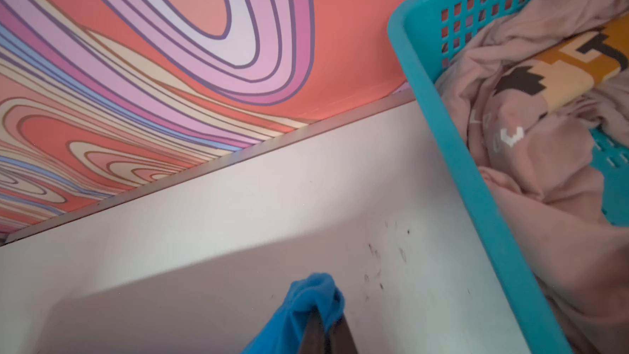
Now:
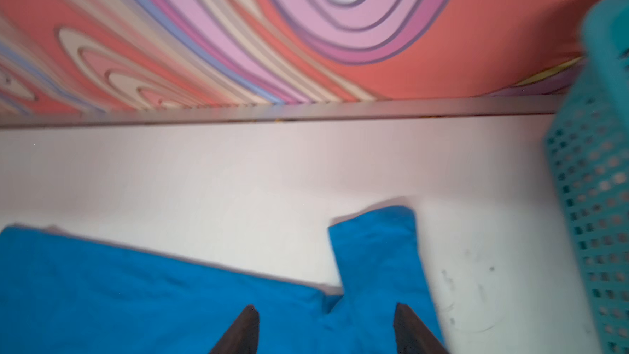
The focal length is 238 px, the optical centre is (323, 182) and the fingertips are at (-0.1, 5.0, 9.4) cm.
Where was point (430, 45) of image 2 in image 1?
[322, 72]
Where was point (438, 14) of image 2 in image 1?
[314, 50]
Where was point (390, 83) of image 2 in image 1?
[310, 109]
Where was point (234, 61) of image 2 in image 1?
[192, 129]
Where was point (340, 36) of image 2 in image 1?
[255, 87]
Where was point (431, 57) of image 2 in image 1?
[329, 80]
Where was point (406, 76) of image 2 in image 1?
[319, 100]
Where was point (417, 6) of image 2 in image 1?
[295, 50]
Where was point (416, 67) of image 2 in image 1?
[322, 90]
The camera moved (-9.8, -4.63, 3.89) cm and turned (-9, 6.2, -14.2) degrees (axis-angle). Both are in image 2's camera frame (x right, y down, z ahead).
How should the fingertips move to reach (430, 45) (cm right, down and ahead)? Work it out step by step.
Same point in image 1: (322, 72)
Lens distortion: small
Without the rotation = (322, 72) rotated by (9, -6.2, 14.2) degrees = (330, 23)
Parallax in x = 330 − 430 = -100 px
Pixels from centre = 330 − 323 = 7 px
Depth = (focal length × move right − pixels from centre × move ahead) ÷ parallax = (238 × (-9.8) − 7 × 3.89) ÷ (-100) = (-2332.4 − 27.23) ÷ (-100) = -2359.63 ÷ (-100) = 23.6 cm
Right of the camera ≈ 10.7 cm
Down from the camera ≈ -12.8 cm
From the fingertips = (right, down, depth) − fingertips = (10.7, -12.8, 23.6) − (-0.1, 5.0, 9.4) = (10.8, -17.8, 14.2) cm
Between the fingers? no
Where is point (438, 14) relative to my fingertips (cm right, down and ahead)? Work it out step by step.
Same point in image 1: (314, 50)
Lens distortion: small
Without the rotation = (314, 50) rotated by (9, -6.2, 14.2) degrees = (327, -5)
Parallax in x = 327 − 438 = -111 px
Pixels from centre = 327 − 323 = 4 px
Depth = (focal length × move right − pixels from centre × move ahead) ÷ parallax = (238 × (-9.8) − 4 × 3.89) ÷ (-111) = (-2332.4 − 15.56) ÷ (-111) = -2347.96 ÷ (-111) = 21.2 cm
Right of the camera ≈ 10.4 cm
Down from the camera ≈ -14.0 cm
From the fingertips = (right, down, depth) − fingertips = (10.4, -14.0, 21.2) − (-0.1, 5.0, 9.4) = (10.5, -19.0, 11.8) cm
Between the fingers? no
